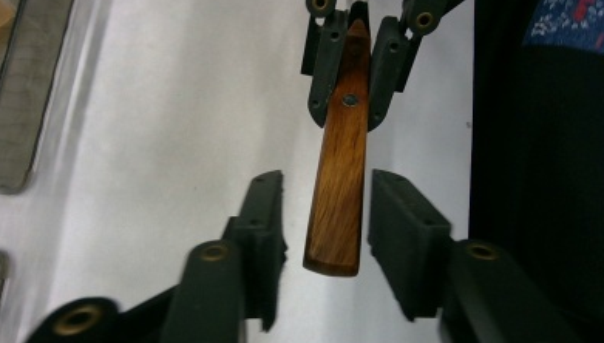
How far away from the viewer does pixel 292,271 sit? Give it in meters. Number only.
0.168
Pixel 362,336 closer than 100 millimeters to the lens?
no
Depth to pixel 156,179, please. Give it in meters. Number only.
0.182
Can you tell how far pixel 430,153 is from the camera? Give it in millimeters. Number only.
175
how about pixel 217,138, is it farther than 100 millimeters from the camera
yes
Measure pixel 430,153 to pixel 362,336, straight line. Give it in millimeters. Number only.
97
